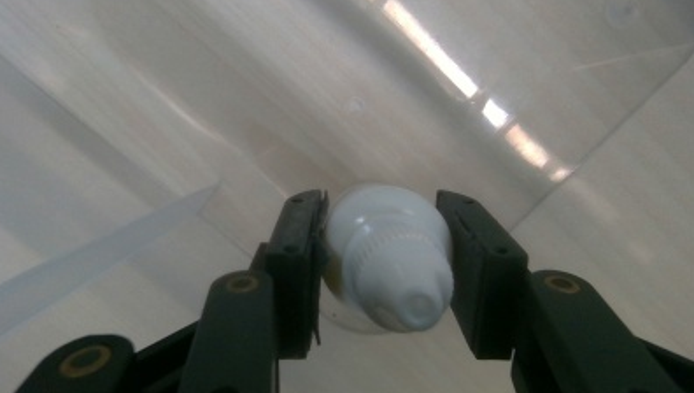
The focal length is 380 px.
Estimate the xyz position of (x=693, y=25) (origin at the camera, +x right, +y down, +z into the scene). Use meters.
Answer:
(0.113, -0.056, 0.125)

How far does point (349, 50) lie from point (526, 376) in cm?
10.6

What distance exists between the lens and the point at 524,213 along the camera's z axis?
141 millimetres

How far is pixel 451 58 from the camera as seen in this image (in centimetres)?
12.9

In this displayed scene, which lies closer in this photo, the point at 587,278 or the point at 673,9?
the point at 673,9

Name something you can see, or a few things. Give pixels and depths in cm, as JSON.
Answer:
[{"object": "white screw-capped tube", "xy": [388, 267], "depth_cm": 7.2}]

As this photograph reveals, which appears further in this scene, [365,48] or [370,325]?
[370,325]

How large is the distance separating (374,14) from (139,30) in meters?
0.080

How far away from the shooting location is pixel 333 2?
0.411 feet

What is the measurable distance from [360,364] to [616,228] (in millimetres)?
112

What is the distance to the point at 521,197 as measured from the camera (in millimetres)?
140

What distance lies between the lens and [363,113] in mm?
134

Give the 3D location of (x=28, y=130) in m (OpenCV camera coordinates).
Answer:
(-0.117, -0.024, 0.138)

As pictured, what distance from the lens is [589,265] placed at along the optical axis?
14.6cm

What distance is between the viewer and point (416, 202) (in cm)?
8.8

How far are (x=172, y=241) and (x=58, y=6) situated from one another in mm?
90

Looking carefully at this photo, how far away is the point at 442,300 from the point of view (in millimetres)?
70

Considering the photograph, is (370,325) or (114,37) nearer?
(114,37)
